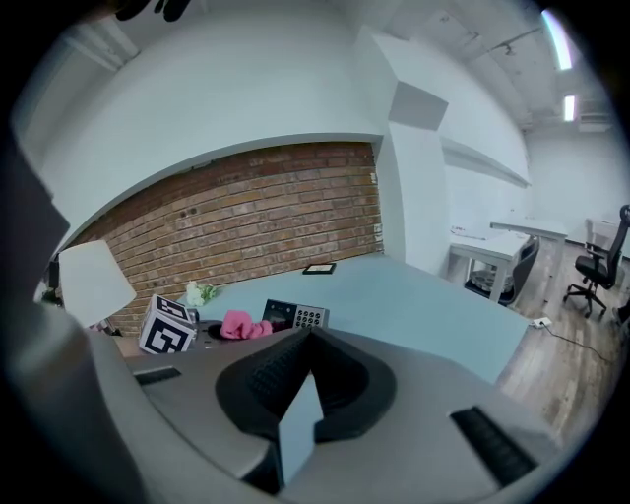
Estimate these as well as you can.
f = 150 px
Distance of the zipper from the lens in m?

not in the image

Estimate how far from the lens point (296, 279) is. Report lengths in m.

0.68 meters

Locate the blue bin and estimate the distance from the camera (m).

not in the image

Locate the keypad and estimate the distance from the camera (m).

(299, 318), 0.28 meters

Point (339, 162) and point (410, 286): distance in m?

0.69 meters

